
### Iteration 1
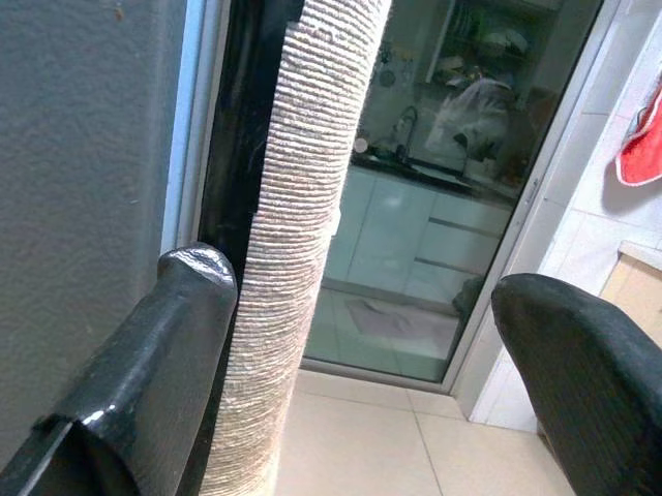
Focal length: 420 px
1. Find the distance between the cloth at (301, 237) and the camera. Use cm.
Approximately 10.5 cm
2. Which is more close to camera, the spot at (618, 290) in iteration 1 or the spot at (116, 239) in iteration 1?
The spot at (116, 239) in iteration 1
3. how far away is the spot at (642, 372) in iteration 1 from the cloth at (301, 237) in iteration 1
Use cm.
Approximately 7.2 cm

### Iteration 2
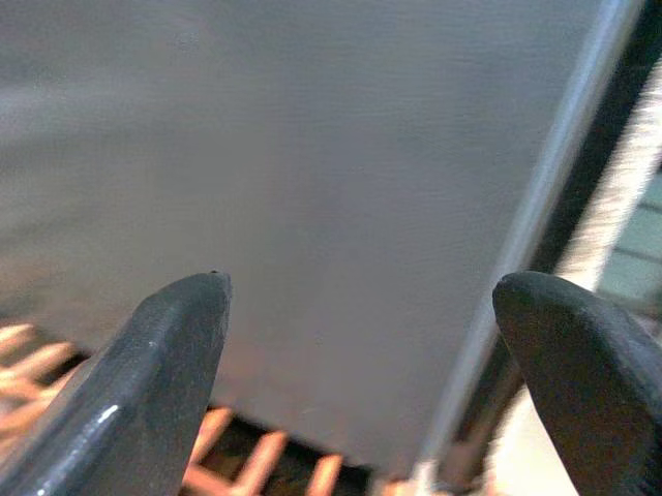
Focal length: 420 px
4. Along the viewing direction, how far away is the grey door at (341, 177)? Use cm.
Approximately 22.3 cm
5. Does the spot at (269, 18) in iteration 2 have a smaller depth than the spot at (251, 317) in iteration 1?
No
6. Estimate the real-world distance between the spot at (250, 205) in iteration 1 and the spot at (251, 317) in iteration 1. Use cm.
Approximately 3.0 cm
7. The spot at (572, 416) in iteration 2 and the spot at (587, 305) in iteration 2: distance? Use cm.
Approximately 2.0 cm
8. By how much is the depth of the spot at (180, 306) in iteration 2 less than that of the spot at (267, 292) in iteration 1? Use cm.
3.1 cm
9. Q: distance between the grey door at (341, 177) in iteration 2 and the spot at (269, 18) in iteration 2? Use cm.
Approximately 8.4 cm
